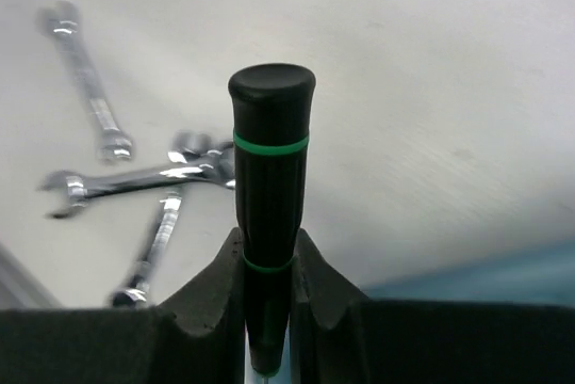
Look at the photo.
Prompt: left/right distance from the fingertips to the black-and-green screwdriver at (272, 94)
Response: 0.2cm to the right

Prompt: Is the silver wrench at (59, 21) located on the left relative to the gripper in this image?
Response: Yes

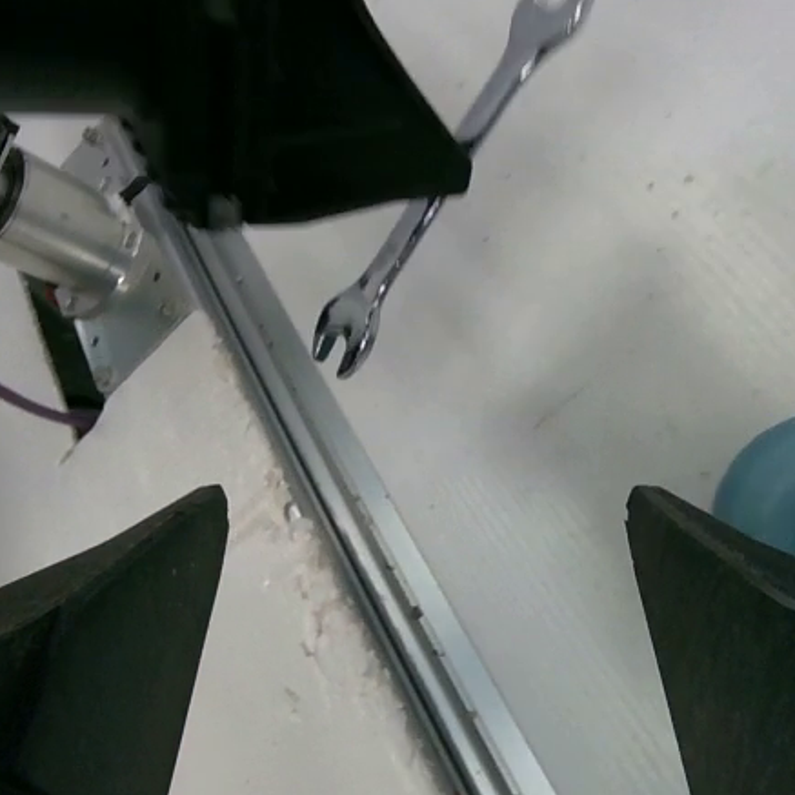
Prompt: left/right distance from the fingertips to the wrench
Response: 3.7cm to the right

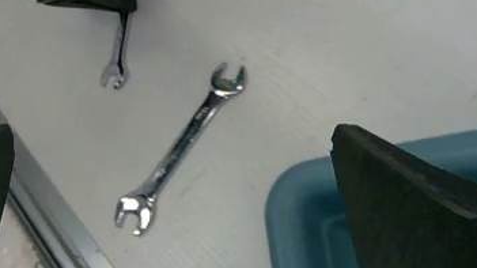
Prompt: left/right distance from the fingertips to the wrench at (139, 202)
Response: 2.7cm to the left

